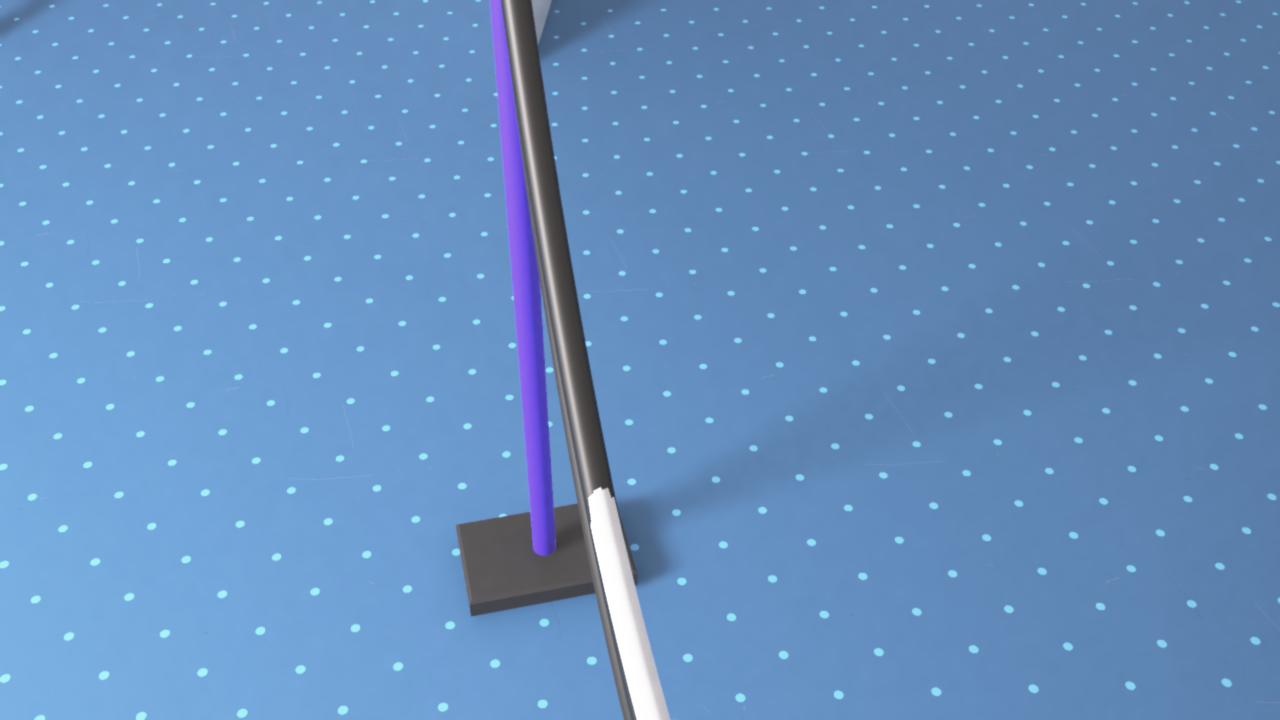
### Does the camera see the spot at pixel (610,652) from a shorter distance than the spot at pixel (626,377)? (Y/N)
Y

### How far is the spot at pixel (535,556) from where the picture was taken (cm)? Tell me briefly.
Roughly 76 cm.

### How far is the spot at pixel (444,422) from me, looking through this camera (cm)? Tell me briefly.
86 cm, roughly.

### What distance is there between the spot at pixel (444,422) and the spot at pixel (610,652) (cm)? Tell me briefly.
About 40 cm.

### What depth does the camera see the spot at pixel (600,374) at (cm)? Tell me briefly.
Approximately 90 cm.

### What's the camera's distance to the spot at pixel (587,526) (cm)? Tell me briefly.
Looks like 51 cm.

